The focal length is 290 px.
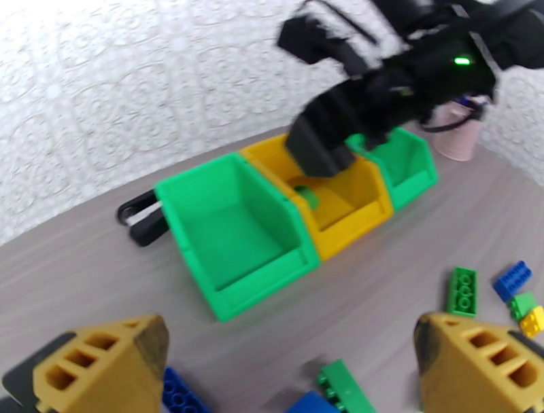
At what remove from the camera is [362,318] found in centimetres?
27.0

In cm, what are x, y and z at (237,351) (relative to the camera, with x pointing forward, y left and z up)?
(24.6, 4.7, -15.2)

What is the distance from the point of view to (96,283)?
298mm

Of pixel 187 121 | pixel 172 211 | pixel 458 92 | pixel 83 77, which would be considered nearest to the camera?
pixel 458 92

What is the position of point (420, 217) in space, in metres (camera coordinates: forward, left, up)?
(0.378, -0.196, -0.028)

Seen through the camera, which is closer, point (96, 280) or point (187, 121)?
point (96, 280)

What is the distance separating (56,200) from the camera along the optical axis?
41.3 centimetres

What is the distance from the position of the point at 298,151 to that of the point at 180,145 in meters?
0.361

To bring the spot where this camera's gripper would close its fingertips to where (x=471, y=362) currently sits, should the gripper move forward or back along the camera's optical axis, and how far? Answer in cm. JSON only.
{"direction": "back", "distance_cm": 3.7}

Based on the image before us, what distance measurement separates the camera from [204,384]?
0.709 feet

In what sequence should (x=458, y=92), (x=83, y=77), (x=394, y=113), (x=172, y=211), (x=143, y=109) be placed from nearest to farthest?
(x=458, y=92) < (x=394, y=113) < (x=172, y=211) < (x=83, y=77) < (x=143, y=109)

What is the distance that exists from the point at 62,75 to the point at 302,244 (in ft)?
1.528

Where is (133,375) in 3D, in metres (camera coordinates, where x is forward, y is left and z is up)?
(0.063, 0.047, -0.055)

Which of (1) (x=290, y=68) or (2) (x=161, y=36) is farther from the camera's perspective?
(1) (x=290, y=68)

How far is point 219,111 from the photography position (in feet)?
1.748

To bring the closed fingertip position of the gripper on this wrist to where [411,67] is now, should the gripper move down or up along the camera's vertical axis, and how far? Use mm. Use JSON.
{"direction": "up", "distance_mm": 145}

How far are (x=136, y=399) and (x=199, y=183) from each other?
0.311m

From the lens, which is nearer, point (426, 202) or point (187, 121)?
point (426, 202)

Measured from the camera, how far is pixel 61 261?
1.050 feet

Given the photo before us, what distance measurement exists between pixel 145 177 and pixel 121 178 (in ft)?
0.205

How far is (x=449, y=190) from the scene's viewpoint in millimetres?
419

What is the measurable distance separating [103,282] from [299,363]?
0.869 feet

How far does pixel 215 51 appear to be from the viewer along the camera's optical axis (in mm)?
457

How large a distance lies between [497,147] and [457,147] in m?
0.226

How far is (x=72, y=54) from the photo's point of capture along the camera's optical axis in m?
0.308

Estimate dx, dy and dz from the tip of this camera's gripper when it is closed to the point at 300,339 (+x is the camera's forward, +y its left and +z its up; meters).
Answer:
(0.165, -0.013, -0.092)

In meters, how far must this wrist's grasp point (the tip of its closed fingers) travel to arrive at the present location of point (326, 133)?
0.170
